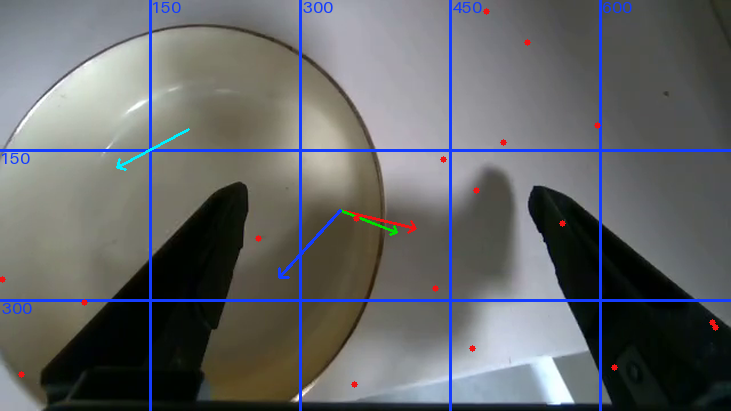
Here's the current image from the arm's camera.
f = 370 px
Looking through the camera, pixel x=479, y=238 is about 0.137 metres away.
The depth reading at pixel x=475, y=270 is 0.136 metres.
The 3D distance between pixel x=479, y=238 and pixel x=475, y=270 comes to 0.012 metres.
